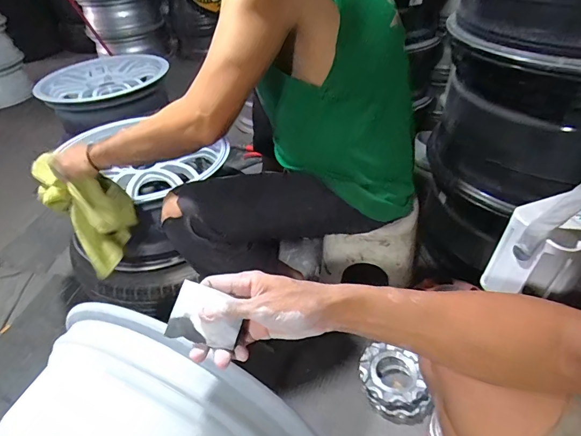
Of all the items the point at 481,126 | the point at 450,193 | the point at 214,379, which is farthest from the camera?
the point at 450,193

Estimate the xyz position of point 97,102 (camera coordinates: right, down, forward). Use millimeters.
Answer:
(-515, -308, 1031)

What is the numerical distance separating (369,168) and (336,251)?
0.219 meters

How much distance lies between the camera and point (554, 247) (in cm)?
48.7

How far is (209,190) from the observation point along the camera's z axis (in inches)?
24.95

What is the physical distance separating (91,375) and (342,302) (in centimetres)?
27.2

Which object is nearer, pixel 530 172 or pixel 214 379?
pixel 214 379

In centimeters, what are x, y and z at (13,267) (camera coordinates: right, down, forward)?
(-74.0, 13.3, 102.9)

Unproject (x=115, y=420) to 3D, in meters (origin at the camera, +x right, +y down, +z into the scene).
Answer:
(-0.170, 0.197, 0.374)

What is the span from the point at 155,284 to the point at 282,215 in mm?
312

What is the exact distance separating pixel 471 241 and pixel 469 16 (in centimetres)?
48.2

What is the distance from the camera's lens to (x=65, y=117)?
40.55 inches

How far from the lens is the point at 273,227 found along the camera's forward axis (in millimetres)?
724

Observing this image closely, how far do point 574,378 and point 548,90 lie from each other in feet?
1.474

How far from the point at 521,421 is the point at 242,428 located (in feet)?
0.903

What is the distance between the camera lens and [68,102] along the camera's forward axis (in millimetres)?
1000

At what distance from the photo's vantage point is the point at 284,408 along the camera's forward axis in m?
0.426

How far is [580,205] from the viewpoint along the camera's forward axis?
1.557ft

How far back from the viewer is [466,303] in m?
0.364

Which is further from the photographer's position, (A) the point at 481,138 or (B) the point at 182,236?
(A) the point at 481,138

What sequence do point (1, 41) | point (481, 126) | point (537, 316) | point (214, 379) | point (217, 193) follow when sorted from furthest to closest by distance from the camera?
point (1, 41), point (481, 126), point (217, 193), point (214, 379), point (537, 316)

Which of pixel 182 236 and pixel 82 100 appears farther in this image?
pixel 82 100

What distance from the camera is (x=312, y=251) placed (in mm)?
1001
